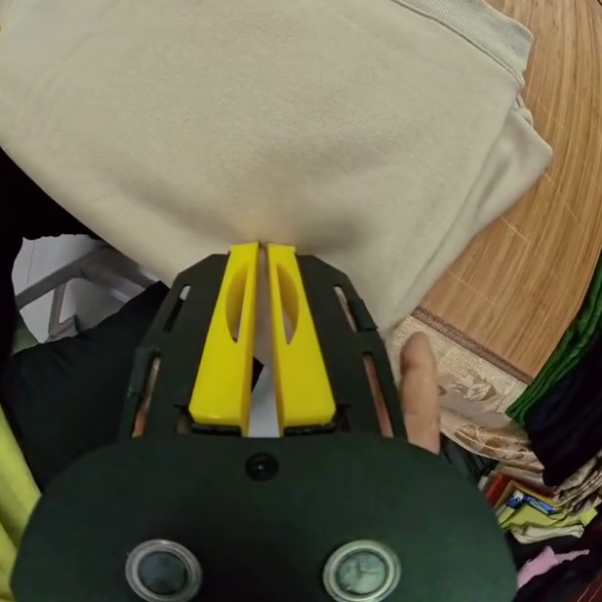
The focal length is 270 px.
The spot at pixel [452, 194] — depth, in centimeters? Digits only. 16
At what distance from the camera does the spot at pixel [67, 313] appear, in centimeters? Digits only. 75
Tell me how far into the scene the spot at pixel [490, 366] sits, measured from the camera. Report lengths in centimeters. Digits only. 26
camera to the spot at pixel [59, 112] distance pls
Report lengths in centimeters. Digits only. 12
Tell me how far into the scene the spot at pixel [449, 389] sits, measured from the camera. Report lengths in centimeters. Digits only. 28
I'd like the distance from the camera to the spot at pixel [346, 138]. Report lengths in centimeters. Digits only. 15
